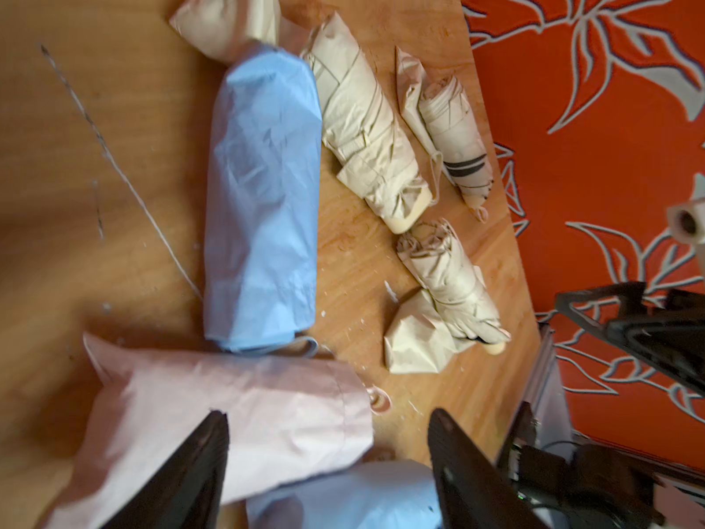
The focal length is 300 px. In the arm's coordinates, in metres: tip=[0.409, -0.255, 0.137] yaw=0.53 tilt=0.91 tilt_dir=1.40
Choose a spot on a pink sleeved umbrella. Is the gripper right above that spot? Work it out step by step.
Pink sleeved umbrella: at (266, 412)
Spot straight below the gripper: (231, 381)
Offset right in the picture ≈ 0.019 m
Offset up in the picture ≈ -0.017 m
Picture right, in the arm's axes = (cos(yaw), sin(yaw)) = (cos(0.53), sin(0.53)) = (0.863, 0.506)
Picture up, in the arm's axes = (-sin(yaw), cos(yaw)) = (-0.506, 0.863)
Move = offset right * picture right + offset up * picture up = 0.019 * (0.863, 0.506) + (-0.017) * (-0.506, 0.863) = (0.025, -0.005) m
Target = tip + move = (0.409, -0.255) + (0.025, -0.005) = (0.434, -0.260) m
Length of the move = sqrt(0.025^2 + (-0.005)^2) = 0.025 m
Lined up (within 0.02 m)? 0.025 >= 0.02, so no
